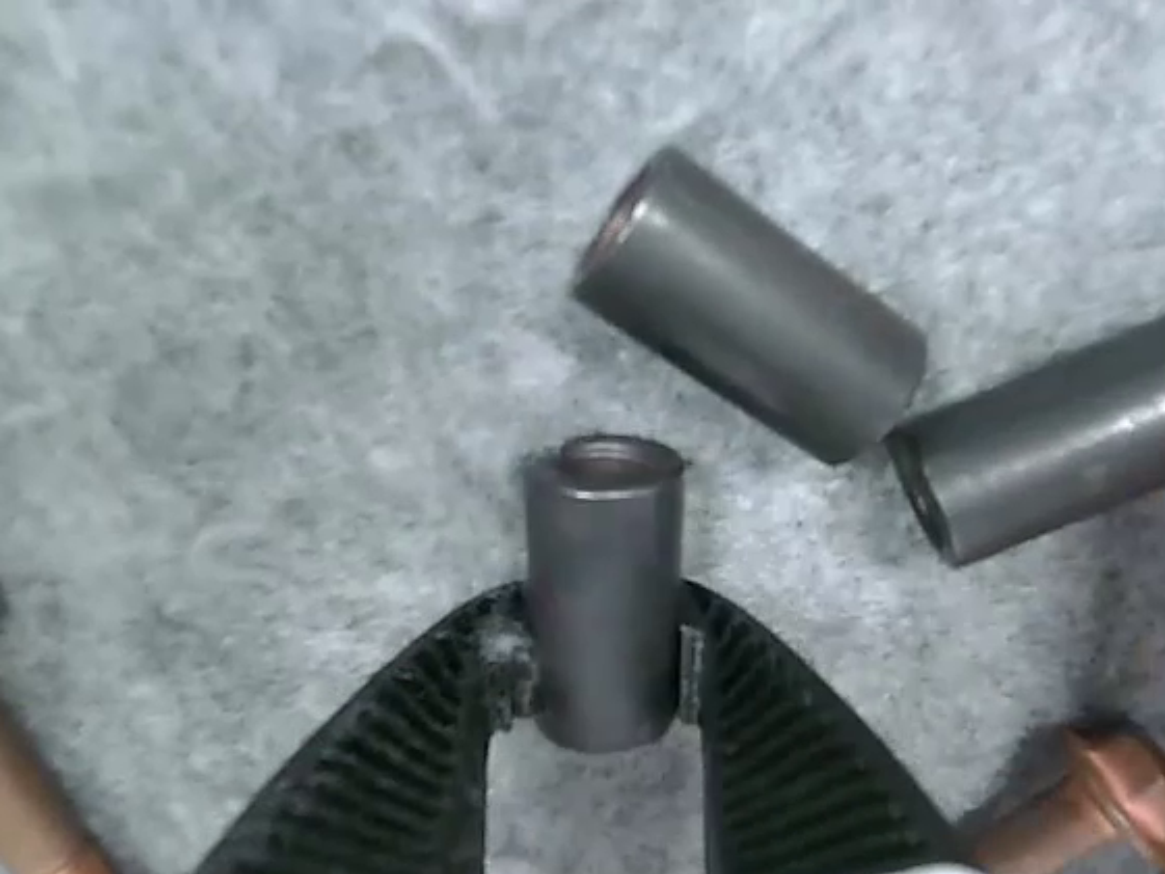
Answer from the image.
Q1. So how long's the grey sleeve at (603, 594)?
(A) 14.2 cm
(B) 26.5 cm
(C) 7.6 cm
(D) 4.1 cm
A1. D

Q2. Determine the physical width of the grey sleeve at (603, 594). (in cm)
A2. 1.9 cm.

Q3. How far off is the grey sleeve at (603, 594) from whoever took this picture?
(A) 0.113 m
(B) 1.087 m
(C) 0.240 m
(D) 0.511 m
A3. A

